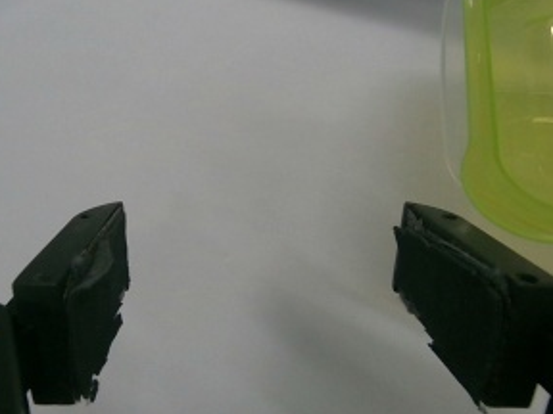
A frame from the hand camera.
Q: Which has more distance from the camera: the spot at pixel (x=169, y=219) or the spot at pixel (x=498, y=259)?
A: the spot at pixel (x=169, y=219)
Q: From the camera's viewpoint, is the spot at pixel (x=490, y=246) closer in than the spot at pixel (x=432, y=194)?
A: yes
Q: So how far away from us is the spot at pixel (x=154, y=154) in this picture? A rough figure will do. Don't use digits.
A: seven inches
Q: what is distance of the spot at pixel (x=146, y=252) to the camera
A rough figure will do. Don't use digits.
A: six inches
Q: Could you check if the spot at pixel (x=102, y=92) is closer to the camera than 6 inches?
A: no
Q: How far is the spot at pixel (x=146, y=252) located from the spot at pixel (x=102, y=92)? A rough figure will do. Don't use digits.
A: four inches
